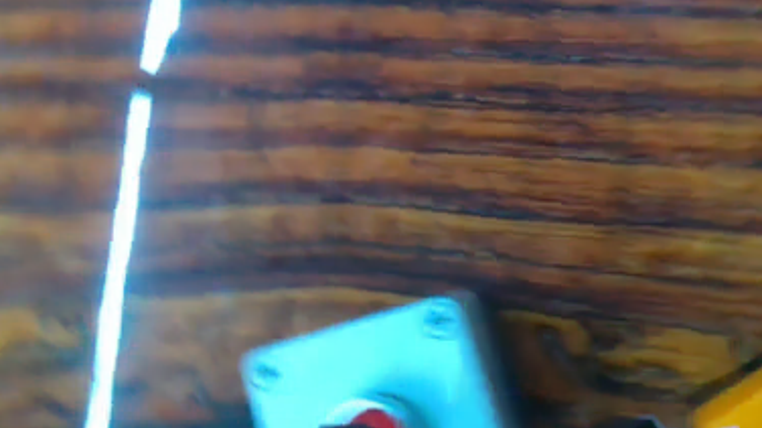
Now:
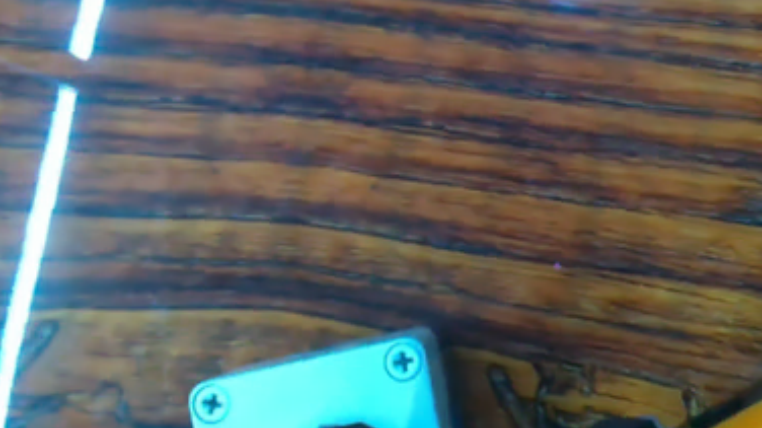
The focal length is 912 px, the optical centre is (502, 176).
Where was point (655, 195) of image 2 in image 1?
[685, 143]
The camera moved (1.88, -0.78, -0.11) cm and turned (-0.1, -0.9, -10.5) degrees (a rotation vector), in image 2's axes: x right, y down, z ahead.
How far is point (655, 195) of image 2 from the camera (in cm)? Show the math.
Match in image 1: (685, 143)
Lens distortion: small
Without the rotation = (685, 143) rotated by (0.1, 0.9, 10.5) degrees = (703, 177)
Shift in x = 703 - 655 = 48 px
Pixels from centre = 703 - 502 = 201 px
Depth = (focal length × move right - pixels from centre × move ahead) / shift = (912 × 1.88 - 201 × (-0.11)) / 48 = (1714.56 - (-22.11)) / 48 = 1736.67 / 48 = 36.2 cm
